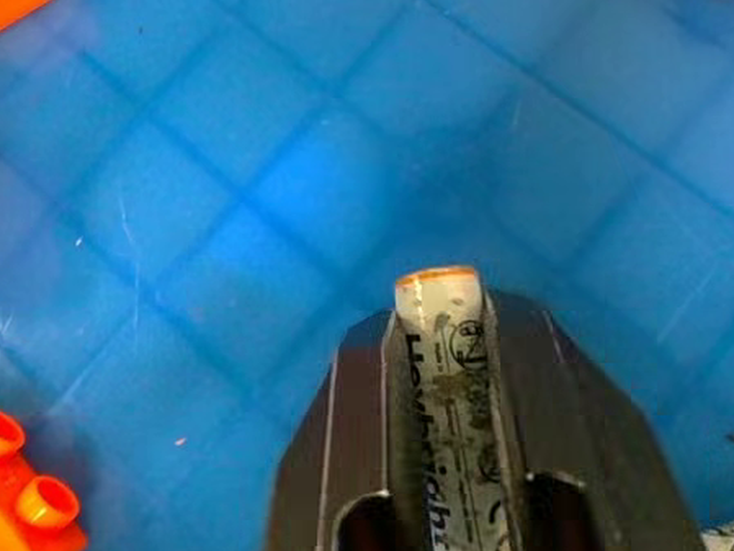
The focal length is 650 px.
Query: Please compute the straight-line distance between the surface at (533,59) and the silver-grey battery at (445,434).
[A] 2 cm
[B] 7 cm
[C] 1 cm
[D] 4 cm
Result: B
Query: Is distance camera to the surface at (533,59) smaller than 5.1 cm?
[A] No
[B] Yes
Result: A
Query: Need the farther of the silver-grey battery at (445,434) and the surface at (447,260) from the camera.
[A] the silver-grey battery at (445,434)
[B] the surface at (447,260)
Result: B
